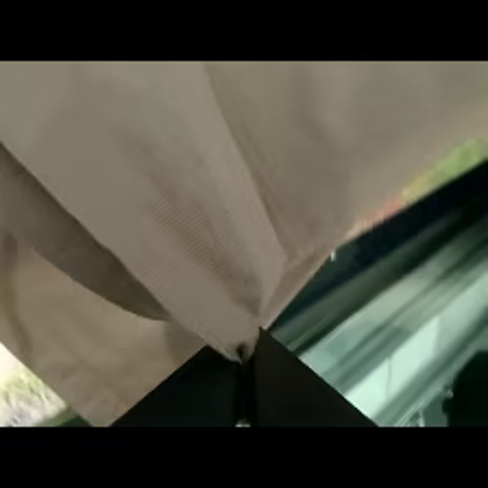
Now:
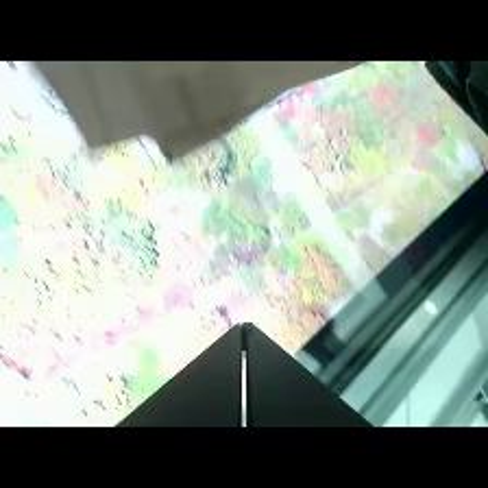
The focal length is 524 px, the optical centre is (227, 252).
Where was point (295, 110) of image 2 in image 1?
out of view
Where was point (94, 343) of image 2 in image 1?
out of view
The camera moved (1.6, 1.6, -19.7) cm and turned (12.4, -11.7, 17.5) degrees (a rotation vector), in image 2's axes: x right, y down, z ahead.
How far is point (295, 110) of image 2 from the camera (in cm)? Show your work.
Same point in image 1: out of view, so can't triangulate
Estimated depth ≈ 55.0 cm
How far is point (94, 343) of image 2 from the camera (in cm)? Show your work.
Same point in image 1: out of view, so can't triangulate
Estimated depth ≈ 39.6 cm
